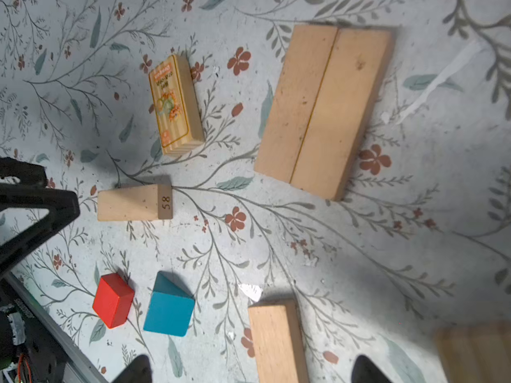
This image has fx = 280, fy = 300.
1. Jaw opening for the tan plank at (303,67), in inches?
0.9in.
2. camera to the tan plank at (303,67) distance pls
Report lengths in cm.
14.2cm.
